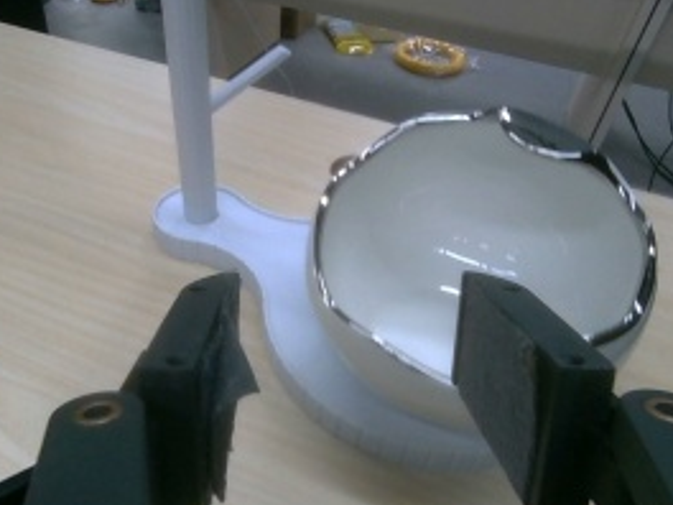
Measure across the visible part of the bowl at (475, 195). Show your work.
Physical span ~ 12.3 cm
Edges: (325, 330), (625, 185)
Apparent span = sqrt((625 - 325)**2 + (330 - 185)**2) = 333 px
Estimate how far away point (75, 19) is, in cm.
225.0
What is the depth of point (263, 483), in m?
0.227
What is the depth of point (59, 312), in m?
0.286
